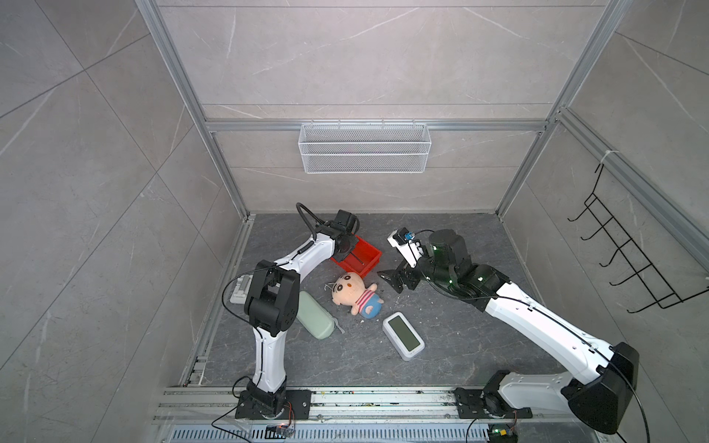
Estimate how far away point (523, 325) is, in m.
0.477
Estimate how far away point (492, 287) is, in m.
0.512
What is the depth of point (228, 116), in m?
0.928
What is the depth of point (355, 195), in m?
1.205
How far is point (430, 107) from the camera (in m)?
0.907
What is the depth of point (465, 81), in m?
0.846
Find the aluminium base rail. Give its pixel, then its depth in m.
(185, 414), 0.740 m
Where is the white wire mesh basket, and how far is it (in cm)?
(396, 151), 90.4 cm
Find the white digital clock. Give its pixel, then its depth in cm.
(408, 343), 81.7 cm
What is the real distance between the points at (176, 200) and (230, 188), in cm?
32.0
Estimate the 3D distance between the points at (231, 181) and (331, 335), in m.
0.742
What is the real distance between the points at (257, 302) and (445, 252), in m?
0.393
